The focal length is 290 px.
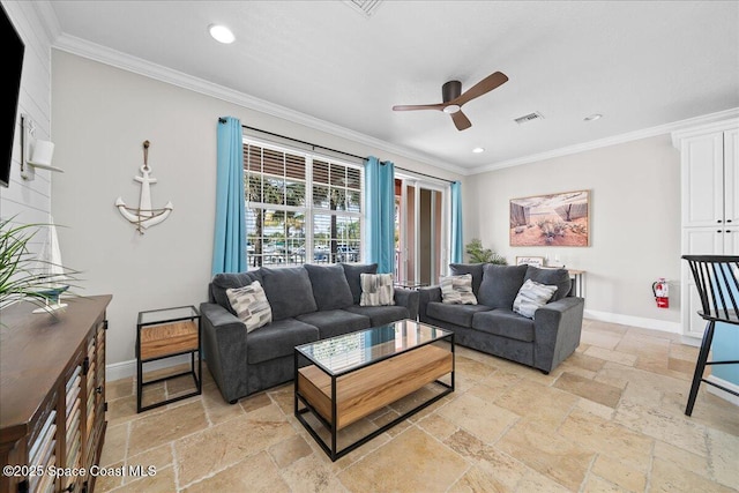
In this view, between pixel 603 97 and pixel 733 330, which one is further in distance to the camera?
pixel 603 97

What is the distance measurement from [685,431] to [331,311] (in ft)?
9.04

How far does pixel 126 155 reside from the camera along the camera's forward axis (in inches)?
98.5

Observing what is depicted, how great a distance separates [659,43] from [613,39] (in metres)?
0.38

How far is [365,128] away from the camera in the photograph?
13.0 feet

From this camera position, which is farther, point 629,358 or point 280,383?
point 629,358

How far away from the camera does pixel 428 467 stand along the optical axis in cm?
154

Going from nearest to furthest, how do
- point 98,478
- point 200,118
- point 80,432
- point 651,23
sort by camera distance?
point 80,432 → point 98,478 → point 651,23 → point 200,118

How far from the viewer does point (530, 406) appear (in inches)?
82.3

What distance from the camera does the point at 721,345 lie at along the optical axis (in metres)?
2.24

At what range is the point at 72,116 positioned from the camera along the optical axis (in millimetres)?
2295

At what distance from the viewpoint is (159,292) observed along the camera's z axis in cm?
266

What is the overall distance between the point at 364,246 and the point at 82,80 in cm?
327

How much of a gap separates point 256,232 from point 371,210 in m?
1.61

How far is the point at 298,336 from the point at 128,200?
190 cm

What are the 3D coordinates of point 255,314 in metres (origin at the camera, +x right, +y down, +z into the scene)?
(-0.97, 0.58, 2.47)

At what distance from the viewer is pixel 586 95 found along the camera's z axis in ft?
10.1

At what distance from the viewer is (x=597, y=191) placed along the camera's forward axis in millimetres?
4449

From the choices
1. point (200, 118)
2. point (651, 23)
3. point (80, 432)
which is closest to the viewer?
point (80, 432)

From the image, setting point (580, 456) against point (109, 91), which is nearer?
point (580, 456)

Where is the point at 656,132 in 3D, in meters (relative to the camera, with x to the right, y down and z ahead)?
(3.86, -1.54, 3.89)

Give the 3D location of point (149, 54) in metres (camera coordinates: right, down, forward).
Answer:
(-1.86, -1.62, 2.45)

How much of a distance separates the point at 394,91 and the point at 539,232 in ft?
12.0
